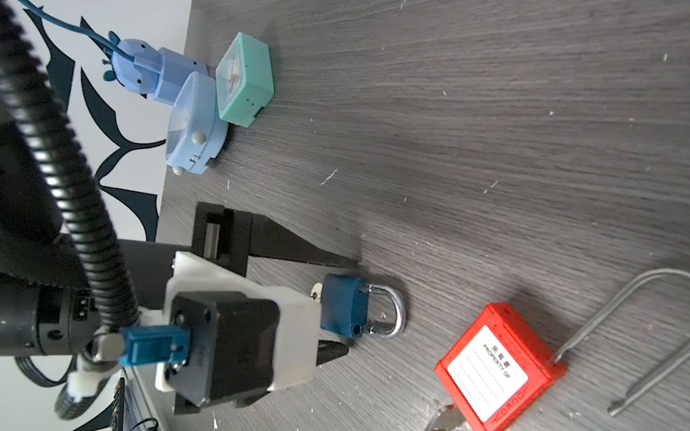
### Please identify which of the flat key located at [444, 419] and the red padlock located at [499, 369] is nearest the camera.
The red padlock.

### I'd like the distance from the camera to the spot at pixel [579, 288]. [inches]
Roughly 5.8 inches.

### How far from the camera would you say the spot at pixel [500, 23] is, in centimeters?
Roughly 19.4 centimeters.

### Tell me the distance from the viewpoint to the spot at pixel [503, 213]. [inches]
Roughly 7.1 inches.

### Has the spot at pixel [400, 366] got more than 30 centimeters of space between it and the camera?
No.

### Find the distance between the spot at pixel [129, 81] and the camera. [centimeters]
Roughly 48.5 centimeters.

